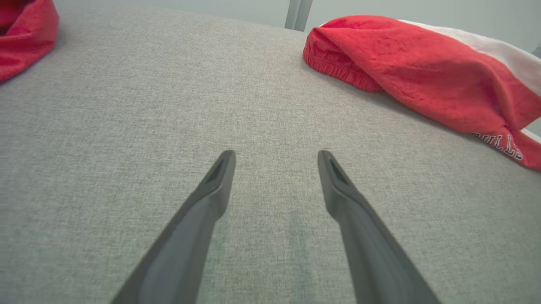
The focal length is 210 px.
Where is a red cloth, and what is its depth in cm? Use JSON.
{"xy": [380, 53], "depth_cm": 20.5}
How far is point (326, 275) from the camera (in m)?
0.122
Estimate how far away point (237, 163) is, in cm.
15.2
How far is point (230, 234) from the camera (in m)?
0.124
